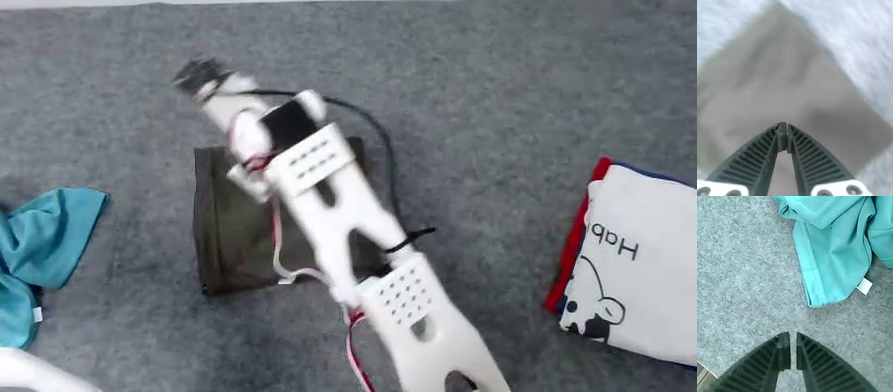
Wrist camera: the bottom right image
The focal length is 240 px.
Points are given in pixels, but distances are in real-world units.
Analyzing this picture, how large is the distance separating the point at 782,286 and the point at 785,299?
0.048ft

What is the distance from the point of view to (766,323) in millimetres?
276

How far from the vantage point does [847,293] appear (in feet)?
0.809

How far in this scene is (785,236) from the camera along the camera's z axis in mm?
265

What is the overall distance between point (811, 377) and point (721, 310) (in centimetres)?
21.0

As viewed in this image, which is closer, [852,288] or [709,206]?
[852,288]

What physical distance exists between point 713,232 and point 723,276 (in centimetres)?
5.1

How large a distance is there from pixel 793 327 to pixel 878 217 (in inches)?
5.63

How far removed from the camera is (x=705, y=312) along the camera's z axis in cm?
28.8

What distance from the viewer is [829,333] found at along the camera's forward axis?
263 mm

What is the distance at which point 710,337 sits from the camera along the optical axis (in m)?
0.289

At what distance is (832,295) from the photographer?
25.0 cm

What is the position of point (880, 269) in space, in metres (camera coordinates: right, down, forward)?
(0.089, -0.026, 0.249)

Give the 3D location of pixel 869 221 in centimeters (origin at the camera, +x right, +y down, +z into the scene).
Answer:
(6.8, -6.6, 21.9)

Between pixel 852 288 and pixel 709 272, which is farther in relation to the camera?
pixel 709 272

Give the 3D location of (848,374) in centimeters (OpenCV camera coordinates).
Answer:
(2.1, 3.3, 9.6)

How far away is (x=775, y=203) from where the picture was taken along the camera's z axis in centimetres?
26.4

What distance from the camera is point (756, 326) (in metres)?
0.278

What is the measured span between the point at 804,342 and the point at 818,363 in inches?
0.83

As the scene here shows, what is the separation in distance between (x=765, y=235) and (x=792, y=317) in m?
0.097
